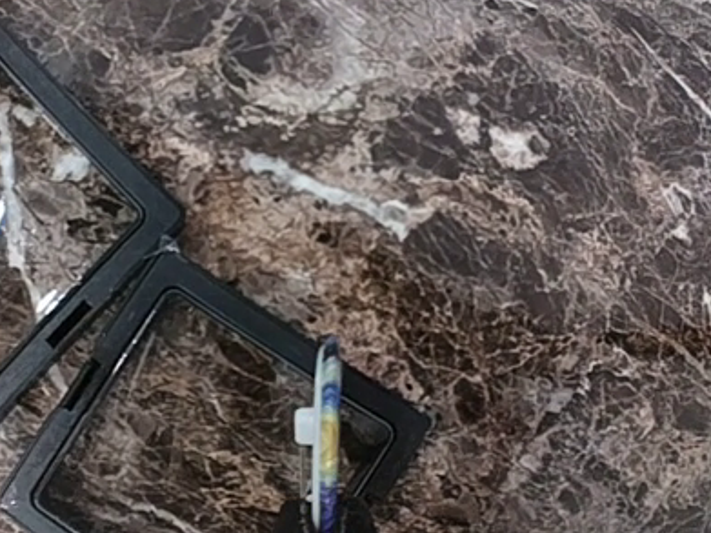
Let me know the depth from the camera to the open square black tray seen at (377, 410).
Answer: 13.0 cm
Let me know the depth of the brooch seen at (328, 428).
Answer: 9.1 cm
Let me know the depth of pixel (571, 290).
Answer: 15.3 cm
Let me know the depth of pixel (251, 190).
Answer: 14.0 cm
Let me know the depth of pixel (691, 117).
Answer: 16.9 cm
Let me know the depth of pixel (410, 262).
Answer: 14.5 cm
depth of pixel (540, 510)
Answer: 14.5 cm
